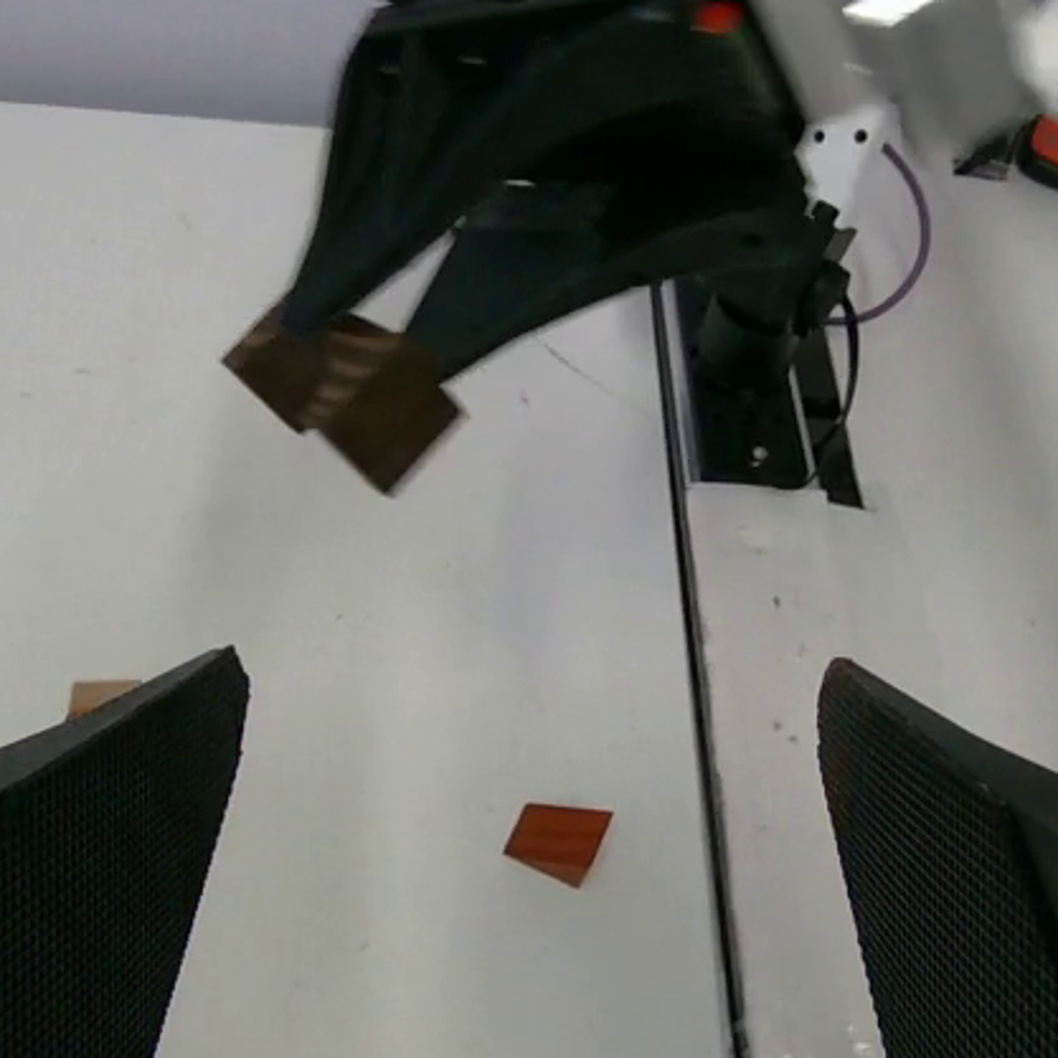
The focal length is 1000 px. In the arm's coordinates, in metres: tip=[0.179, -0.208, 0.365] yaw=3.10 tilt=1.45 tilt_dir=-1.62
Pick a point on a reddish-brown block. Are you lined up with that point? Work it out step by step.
Reddish-brown block: pixel (554, 841)
Going straight down, the gripper lands at: (475, 1018)
Gap right in the image ≈ 0.034 m
Gap up in the image ≈ 0.083 m
Image right, in the arm's axes = (cos(yaw), sin(yaw)) = (cos(3.10), sin(3.10)) = (-0.999, 0.042)
Image up, in the arm's axes = (-sin(yaw), cos(yaw)) = (-0.042, -0.999)
Move = gap right · image right + gap up · image up = 0.034 · (-0.999, 0.042) + 0.083 · (-0.042, -0.999) = (-0.037, -0.081) m
Goal = tip + move = (0.179, -0.208) + (-0.037, -0.081) = (0.142, -0.289) m
Distance to move = √((-0.037)² + (-0.081)²) = 0.089 m
Lined up (within 0.02 m)? 0.089 ≥ 0.02, so no
